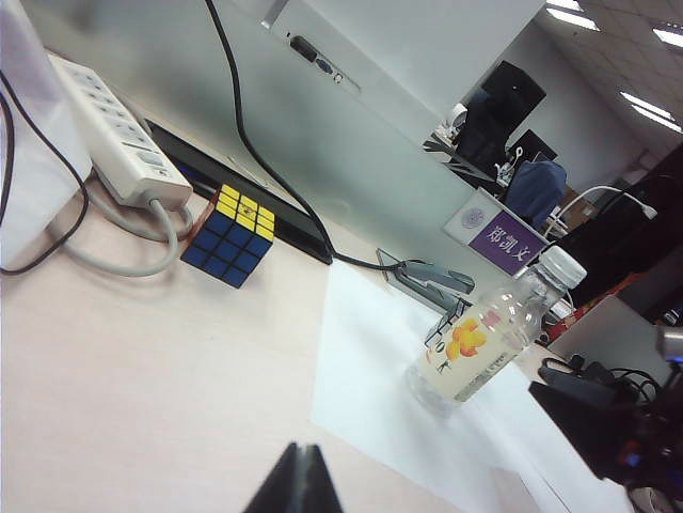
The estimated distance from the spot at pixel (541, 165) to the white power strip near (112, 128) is 352.7 cm.
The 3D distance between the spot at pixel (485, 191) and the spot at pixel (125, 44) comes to 52.7 cm.
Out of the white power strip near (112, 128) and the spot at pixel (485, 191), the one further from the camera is the spot at pixel (485, 191).
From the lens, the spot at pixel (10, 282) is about 29.0 cm away.
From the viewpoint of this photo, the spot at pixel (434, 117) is 81.7 cm away.
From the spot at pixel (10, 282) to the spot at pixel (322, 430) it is 23.0 cm.
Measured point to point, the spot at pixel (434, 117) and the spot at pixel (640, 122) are 596.8 cm apart.
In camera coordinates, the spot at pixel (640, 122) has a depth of 565.5 cm.
